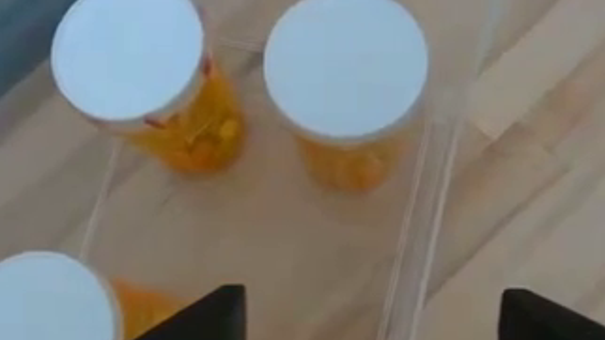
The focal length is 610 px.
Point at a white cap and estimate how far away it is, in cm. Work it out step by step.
Pixel: (346, 49)
Opposite edges: (265, 64), (427, 64)
Span in pixels = 427 - 265 = 162 px
Physical span ≈ 4.4 cm
Distance from the camera = focal length · physical span / span in pixels = 610 · 4.4 / 162 = 16.6 cm
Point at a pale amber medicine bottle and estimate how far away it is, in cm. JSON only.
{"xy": [138, 76], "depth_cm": 16.7}
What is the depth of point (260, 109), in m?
0.237
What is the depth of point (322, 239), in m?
0.226
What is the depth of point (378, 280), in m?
0.221
